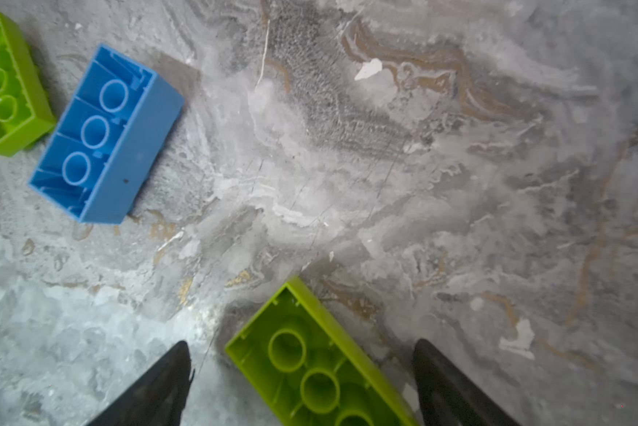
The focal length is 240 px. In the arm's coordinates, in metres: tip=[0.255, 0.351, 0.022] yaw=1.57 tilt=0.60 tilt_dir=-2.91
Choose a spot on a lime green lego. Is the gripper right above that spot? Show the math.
Lime green lego: pixel (320, 382)
Going straight down, the gripper lands at: (304, 355)
Gap right in the picture ≈ 0.007 m
Gap up in the picture ≈ -0.007 m
Picture right, in the arm's axes = (cos(yaw), sin(yaw)) = (cos(1.57), sin(1.57)) = (0.001, 1.000)
Picture up, in the arm's axes = (-sin(yaw), cos(yaw)) = (-1.000, 0.001)
Move = gap right · picture right + gap up · picture up = 0.007 · (0.001, 1.000) + (-0.007) · (-1.000, 0.001) = (0.007, 0.007) m
Goal = tip + move = (0.255, 0.351) + (0.007, 0.007) = (0.262, 0.358) m
Length of the move = √(0.007² + 0.007²) = 0.010 m
Lined up (within 0.02 m)? 0.010 < 0.02, so yes
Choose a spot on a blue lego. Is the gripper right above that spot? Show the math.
Blue lego: pixel (100, 132)
Going straight down, the gripper lands at: (304, 355)
Gap right in the picture ≈ -0.089 m
Gap up in the picture ≈ 0.084 m
Picture right, in the arm's axes = (cos(yaw), sin(yaw)) = (cos(1.57), sin(1.57)) = (0.001, 1.000)
Picture up, in the arm's axes = (-sin(yaw), cos(yaw)) = (-1.000, 0.001)
Move = gap right · picture right + gap up · picture up = -0.089 · (0.001, 1.000) + 0.084 · (-1.000, 0.001) = (-0.084, -0.089) m
Goal = tip + move = (0.255, 0.351) + (-0.084, -0.089) = (0.171, 0.262) m
Length of the move = √((-0.084)² + (-0.089)²) = 0.122 m
Lined up (within 0.02 m)? 0.122 ≥ 0.02, so no
